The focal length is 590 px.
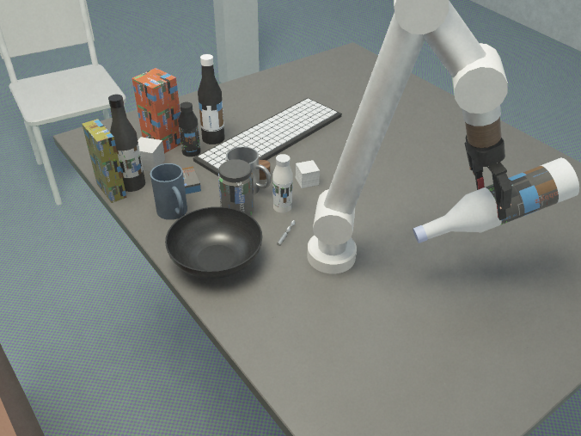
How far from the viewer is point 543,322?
1.105 m

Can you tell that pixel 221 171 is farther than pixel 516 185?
Yes

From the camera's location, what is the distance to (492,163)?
97.6 centimetres

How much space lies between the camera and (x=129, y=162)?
1340 mm

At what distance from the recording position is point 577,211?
135.9 centimetres

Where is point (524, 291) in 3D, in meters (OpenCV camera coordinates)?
(0.468, 0.148, 1.163)

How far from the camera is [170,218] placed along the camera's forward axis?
131.4 cm

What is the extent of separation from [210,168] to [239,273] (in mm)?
358

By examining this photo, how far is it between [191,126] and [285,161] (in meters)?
0.319

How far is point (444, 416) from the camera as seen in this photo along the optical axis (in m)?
0.951

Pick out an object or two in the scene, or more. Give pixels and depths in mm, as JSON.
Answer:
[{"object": "box", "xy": [158, 107], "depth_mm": 1430}, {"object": "cube", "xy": [151, 152], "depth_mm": 1415}, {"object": "bottle", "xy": [283, 184], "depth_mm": 1288}]

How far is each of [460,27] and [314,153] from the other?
70.5cm

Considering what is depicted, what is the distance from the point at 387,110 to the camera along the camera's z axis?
96.2 centimetres

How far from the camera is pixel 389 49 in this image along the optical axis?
2.951ft

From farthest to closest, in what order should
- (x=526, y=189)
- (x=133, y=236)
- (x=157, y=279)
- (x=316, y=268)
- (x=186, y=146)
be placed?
(x=157, y=279), (x=186, y=146), (x=133, y=236), (x=316, y=268), (x=526, y=189)

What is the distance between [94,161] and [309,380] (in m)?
0.709

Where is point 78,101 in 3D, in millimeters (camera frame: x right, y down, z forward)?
(-947, -519, 2645)

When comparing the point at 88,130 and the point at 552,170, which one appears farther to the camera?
the point at 88,130
